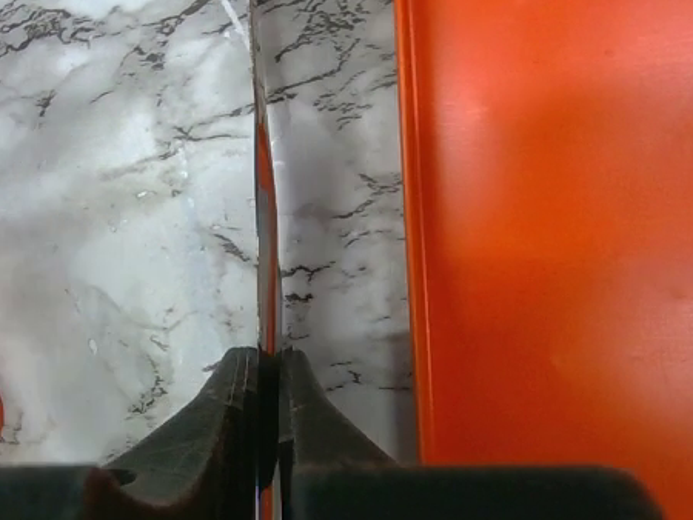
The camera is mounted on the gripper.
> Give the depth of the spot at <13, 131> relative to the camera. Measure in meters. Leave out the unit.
0.159
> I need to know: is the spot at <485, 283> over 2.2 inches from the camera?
yes
